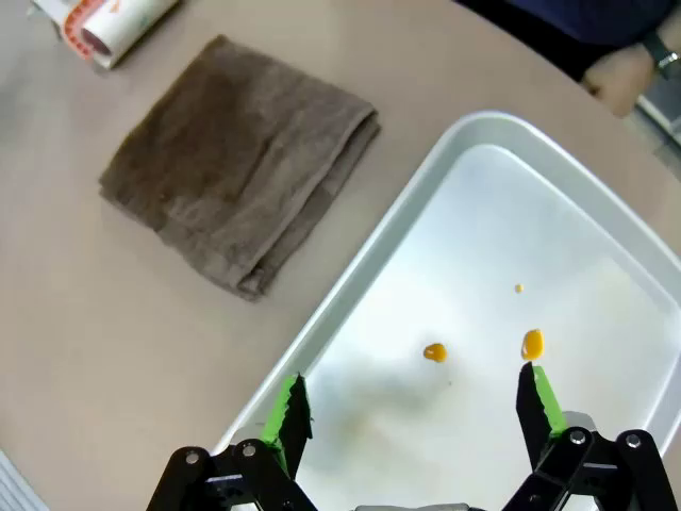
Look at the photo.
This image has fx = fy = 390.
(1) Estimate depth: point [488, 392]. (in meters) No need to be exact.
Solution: 0.24 meters
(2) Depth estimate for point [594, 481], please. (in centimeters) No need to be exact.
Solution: 8 centimeters
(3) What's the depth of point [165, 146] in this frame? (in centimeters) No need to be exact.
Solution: 26 centimeters
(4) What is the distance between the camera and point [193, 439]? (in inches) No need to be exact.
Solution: 9 inches
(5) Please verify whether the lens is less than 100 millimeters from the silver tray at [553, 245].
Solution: No
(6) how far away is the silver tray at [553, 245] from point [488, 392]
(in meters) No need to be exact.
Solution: 0.12 meters
